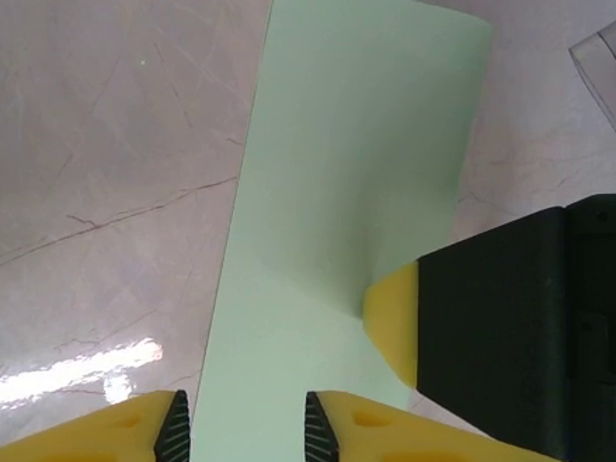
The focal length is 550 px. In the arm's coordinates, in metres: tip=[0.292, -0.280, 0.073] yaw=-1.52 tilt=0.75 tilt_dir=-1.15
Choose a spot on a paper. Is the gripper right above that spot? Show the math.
Paper: at (348, 152)
Going straight down, the gripper lands at: (97, 322)
Offset right in the picture ~ 0.088 m
Offset up in the picture ~ 0.035 m
Picture right, in the arm's axes = (cos(yaw), sin(yaw)) = (cos(-1.52), sin(-1.52)) = (0.051, -0.999)
Picture up, in the arm's axes = (-sin(yaw), cos(yaw)) = (0.999, 0.051)
Move = offset right * picture right + offset up * picture up = 0.088 * (0.051, -0.999) + 0.035 * (0.999, 0.051) = (0.039, -0.086) m
New position = tip + move = (0.292, -0.280) + (0.039, -0.086) = (0.331, -0.366) m
Distance to move = sqrt(0.039**2 + (-0.086)**2) = 0.094 m
Lined up (within 0.02 m)? 0.094 >= 0.02, so no
